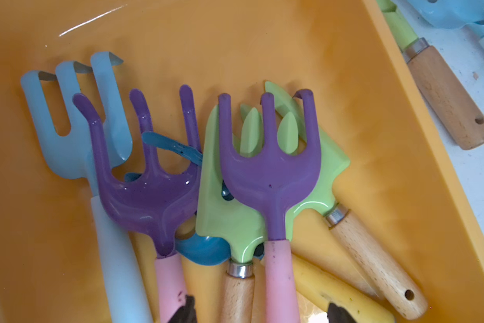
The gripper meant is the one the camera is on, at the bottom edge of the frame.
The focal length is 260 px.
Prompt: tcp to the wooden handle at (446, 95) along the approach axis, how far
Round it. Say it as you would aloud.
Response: fourteen centimetres

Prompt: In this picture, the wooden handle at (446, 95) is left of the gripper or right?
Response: right

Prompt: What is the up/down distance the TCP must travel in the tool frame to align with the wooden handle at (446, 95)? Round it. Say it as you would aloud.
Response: up: five centimetres

